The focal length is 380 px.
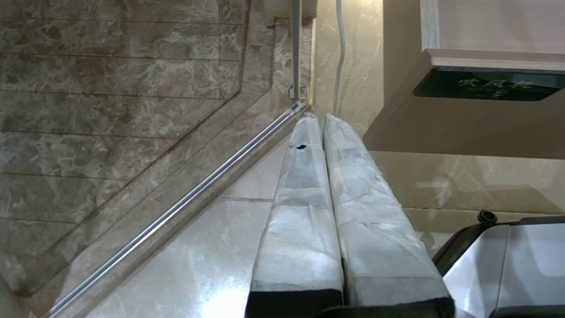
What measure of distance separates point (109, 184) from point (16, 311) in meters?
0.22

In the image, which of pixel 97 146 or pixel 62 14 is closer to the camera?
pixel 97 146

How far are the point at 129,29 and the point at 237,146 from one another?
32.5 cm

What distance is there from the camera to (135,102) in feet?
2.24

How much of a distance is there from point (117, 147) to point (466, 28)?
0.57 m

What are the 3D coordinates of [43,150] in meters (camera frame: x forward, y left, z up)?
(0.662, 0.420, 0.015)

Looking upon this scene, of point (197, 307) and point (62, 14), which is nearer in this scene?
point (197, 307)

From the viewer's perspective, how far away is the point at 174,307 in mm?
616

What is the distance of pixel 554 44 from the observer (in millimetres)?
428

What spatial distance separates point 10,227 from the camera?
2.088 feet

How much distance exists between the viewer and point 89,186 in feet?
2.12

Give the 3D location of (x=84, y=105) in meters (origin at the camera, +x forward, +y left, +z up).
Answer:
(0.683, 0.361, 0.099)

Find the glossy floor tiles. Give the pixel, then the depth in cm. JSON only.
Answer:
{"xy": [194, 279], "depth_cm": 62.7}

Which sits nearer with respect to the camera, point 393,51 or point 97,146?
point 393,51

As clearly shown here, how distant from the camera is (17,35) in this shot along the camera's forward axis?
72.0cm

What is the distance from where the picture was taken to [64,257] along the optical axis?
0.63m

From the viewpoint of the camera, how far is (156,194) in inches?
25.13

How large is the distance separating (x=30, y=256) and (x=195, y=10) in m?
0.53
